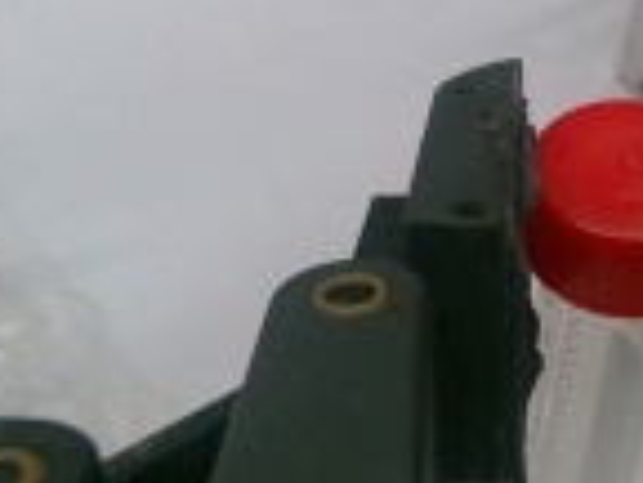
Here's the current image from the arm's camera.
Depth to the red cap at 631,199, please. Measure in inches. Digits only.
3.6
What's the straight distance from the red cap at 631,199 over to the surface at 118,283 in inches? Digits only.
9.6
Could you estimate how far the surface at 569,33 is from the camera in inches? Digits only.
15.5
